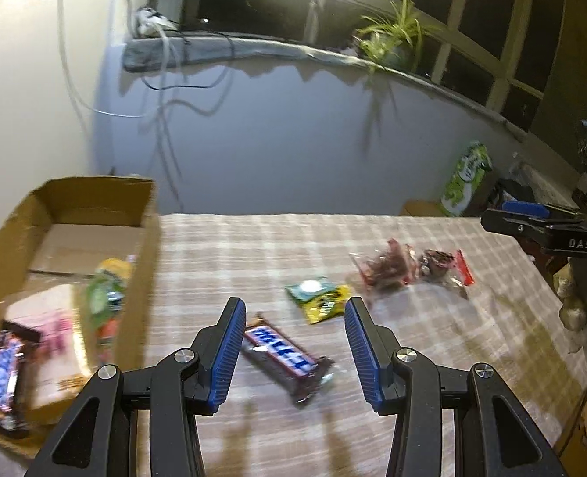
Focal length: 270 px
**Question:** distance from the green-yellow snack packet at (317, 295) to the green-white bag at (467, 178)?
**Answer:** 88.8 cm

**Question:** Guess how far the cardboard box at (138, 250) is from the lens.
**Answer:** 17.4 cm

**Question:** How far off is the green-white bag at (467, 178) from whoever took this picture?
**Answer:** 82.6 cm

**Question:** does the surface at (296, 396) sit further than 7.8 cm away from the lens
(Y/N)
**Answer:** Y

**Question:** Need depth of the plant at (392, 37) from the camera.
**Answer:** 52.8 cm

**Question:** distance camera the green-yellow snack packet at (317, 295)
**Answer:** 24.4 cm

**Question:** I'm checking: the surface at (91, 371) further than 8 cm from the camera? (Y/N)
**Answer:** Y

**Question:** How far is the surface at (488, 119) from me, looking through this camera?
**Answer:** 76.3 cm

